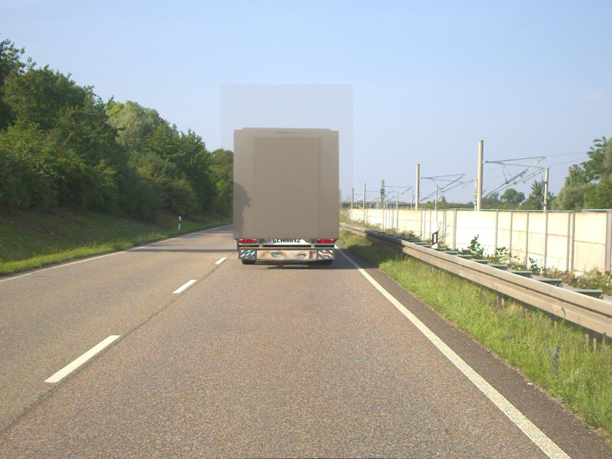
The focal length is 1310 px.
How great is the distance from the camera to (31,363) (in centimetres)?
1245

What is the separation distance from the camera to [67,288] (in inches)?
909

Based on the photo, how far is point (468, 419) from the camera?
9412mm

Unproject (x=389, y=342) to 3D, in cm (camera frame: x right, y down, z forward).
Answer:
(93, 125, 1455)

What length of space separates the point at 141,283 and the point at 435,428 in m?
16.4

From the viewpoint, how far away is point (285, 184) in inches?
1217

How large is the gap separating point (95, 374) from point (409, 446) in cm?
416

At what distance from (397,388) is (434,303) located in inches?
370

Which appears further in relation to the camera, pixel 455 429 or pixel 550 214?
pixel 550 214

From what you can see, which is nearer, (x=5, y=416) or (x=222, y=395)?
(x=5, y=416)

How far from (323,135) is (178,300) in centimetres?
1114

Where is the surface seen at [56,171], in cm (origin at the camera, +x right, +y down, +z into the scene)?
(-1163, -270, 6116)

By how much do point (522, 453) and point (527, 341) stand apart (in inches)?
233

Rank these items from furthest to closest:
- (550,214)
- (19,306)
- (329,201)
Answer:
1. (550,214)
2. (329,201)
3. (19,306)

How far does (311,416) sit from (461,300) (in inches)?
386

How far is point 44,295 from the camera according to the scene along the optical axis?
69.3 feet

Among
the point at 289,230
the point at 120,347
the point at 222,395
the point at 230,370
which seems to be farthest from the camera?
the point at 289,230

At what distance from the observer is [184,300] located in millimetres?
20776

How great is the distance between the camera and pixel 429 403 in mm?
10177

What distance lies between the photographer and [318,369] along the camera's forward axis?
482 inches

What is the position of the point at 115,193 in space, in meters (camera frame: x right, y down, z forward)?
(-10.21, -1.91, 70.16)

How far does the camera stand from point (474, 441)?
850cm

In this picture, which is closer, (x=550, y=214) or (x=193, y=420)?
(x=193, y=420)
